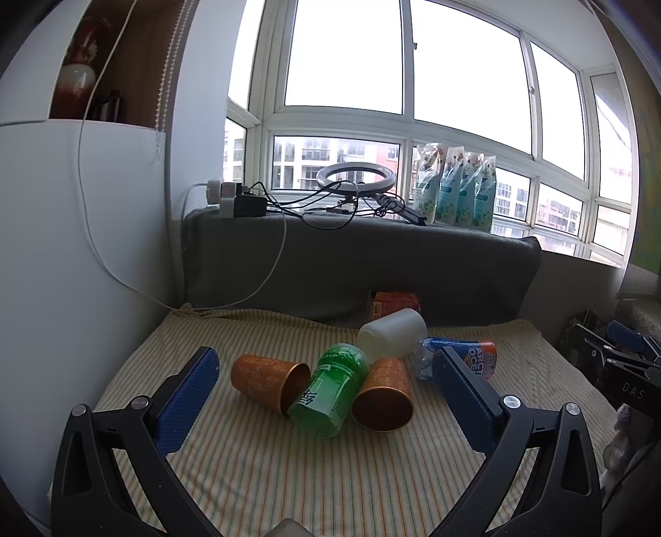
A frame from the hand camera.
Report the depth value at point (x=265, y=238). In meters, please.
about 0.471 m

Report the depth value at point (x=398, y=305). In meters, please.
about 0.449 m

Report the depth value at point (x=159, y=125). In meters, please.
about 0.369 m

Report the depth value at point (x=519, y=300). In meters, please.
about 0.515 m

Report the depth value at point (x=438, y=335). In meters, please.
about 0.452 m

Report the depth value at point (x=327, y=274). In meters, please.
about 0.485 m

